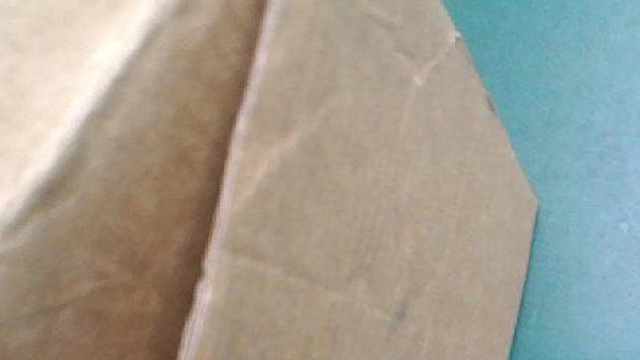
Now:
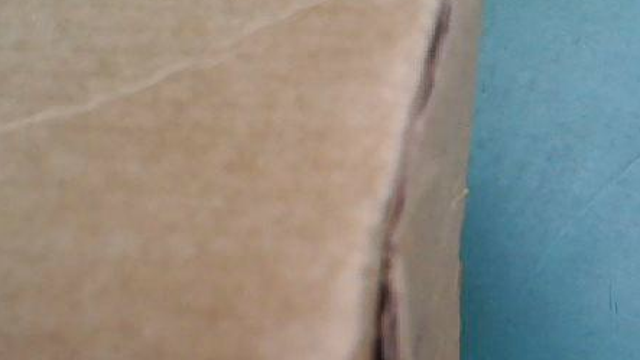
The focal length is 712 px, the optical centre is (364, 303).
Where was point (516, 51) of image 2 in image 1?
out of view
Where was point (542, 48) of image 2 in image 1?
out of view
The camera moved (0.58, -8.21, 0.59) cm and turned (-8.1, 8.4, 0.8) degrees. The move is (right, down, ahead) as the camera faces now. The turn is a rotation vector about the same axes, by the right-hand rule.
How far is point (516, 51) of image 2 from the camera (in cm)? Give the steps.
In image 1: out of view, so can't triangulate
Depth ≈ 23.7 cm
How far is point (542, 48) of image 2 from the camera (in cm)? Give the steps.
In image 1: out of view, so can't triangulate
Depth ≈ 23.5 cm
